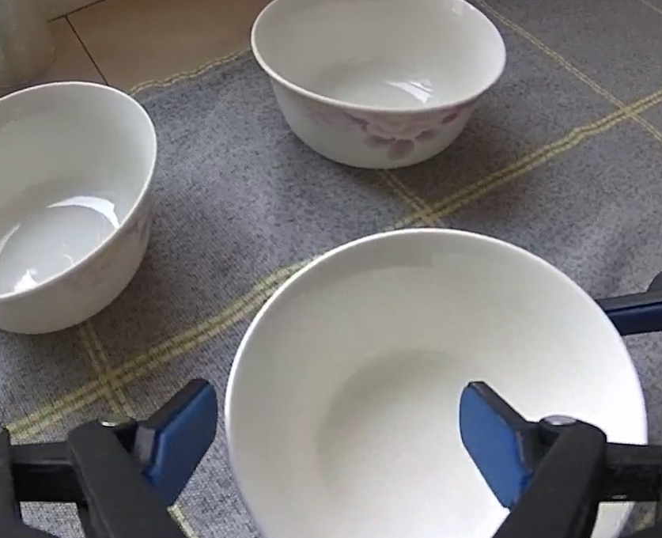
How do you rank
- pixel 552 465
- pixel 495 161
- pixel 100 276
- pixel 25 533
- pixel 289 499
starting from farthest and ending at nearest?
pixel 495 161 → pixel 100 276 → pixel 289 499 → pixel 552 465 → pixel 25 533

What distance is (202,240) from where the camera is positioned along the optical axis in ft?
0.78

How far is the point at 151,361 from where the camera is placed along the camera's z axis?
0.21 m

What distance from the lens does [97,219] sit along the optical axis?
23.7 cm

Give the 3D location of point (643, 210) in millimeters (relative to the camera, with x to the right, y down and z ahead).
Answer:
(151, -27, 255)

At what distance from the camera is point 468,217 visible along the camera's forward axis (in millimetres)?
250

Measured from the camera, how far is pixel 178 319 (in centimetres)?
21.7

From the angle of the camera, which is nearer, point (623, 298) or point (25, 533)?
point (25, 533)

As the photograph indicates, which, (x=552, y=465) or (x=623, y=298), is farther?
(x=623, y=298)

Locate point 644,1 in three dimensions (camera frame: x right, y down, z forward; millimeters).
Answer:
(250, -212, 386)

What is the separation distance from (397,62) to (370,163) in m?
0.07

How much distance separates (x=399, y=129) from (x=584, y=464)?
16.4 centimetres

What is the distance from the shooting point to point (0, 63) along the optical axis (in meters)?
0.29

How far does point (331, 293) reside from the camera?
167 mm

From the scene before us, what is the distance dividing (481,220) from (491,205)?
1.1 centimetres

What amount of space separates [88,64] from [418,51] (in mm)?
195

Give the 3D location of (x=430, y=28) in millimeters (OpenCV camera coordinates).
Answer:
(49, -120, 273)

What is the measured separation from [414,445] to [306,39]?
0.20 meters

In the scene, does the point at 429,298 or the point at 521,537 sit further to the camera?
the point at 429,298

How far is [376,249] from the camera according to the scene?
16.9cm

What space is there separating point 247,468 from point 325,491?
0.03m

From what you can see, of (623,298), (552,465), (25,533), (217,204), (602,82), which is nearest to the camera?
(25,533)

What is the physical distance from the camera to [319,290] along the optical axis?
166 millimetres
